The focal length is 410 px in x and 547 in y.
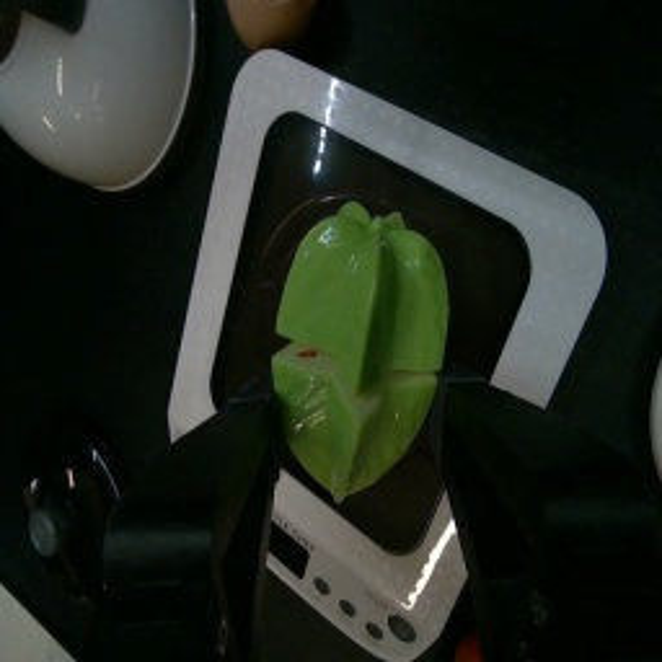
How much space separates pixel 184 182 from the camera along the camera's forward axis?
0.220 m

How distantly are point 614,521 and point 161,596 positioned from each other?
8.0cm

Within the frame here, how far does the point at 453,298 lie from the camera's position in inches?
6.11

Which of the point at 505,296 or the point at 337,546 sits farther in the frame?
the point at 337,546

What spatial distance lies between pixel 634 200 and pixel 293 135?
134mm

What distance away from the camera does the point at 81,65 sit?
169 millimetres

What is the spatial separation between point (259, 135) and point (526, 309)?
118mm

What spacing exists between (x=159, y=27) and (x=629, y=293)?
0.706ft

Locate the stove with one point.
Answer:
[567,288]

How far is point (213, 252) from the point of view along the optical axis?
0.610 ft

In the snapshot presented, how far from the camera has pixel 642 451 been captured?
0.520ft

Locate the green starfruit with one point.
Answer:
(360,345)

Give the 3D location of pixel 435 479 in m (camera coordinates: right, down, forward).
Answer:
(0.042, 0.046, 0.166)

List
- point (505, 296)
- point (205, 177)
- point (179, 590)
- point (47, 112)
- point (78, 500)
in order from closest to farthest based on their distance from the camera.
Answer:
point (179, 590) → point (505, 296) → point (47, 112) → point (205, 177) → point (78, 500)

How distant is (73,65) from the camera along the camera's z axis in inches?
6.64

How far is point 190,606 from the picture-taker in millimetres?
68

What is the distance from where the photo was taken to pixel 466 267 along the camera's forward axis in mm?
152

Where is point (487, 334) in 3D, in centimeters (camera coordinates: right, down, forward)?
(5.8, 0.2, 15.1)

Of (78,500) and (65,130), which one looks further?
(78,500)
